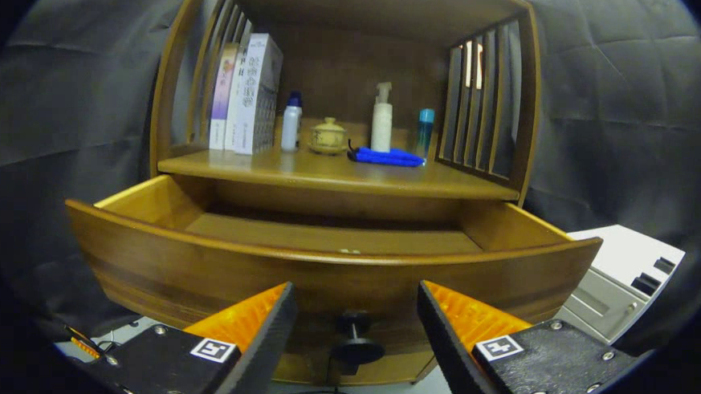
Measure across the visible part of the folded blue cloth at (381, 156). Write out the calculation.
Actual span ≈ 15.1 cm
Edge pixels: (348, 153), (424, 160)
Span in the image = √((424 − 348)² + (160 − 153)²) = 76 px
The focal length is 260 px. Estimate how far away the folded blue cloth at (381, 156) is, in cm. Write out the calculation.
Distance from the camera = focal length × actual span ÷ span in the image = 260 × 15.1 ÷ 76 = 51.7 cm
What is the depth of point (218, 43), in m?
0.376
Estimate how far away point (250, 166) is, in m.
0.343
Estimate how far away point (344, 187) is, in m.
0.318
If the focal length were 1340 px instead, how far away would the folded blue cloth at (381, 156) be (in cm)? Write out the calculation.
Distance from the camera = focal length × actual span ÷ span in the image = 1340 × 15.1 ÷ 76 = 266.2 cm
